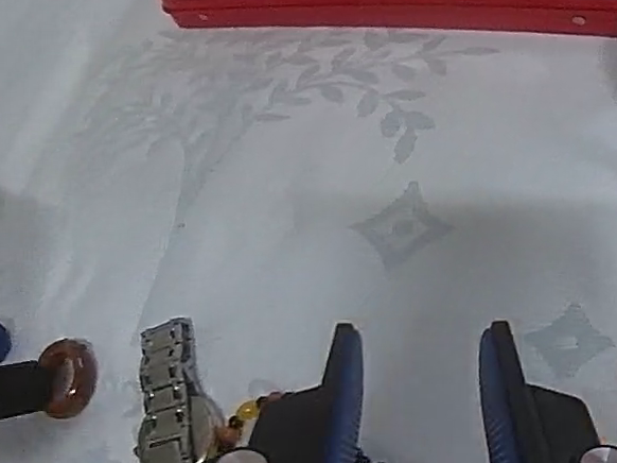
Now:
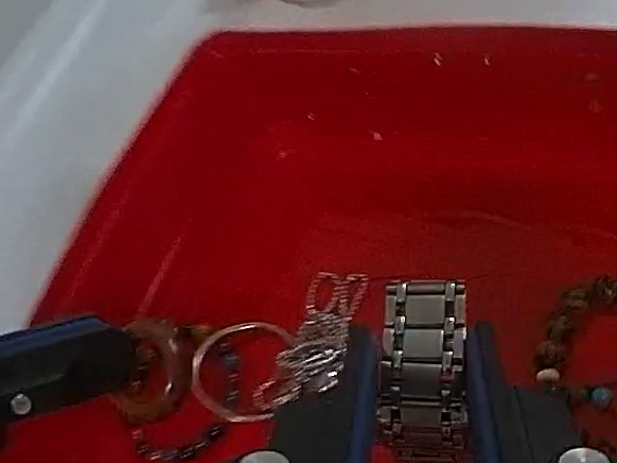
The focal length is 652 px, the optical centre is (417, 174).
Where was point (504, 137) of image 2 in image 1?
out of view
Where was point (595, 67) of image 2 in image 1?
out of view
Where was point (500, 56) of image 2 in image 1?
out of view
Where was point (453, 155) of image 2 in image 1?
out of view
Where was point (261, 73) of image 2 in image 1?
out of view
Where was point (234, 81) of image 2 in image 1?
out of view
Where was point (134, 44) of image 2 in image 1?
out of view
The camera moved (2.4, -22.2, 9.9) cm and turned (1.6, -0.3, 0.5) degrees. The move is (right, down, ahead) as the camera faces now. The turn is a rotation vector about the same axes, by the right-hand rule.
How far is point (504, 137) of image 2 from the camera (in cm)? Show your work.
In image 1: out of view, so can't triangulate
Depth by eye ≈ 27.8 cm
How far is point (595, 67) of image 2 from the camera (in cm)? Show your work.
In image 1: out of view, so can't triangulate
Depth by eye ≈ 23.1 cm
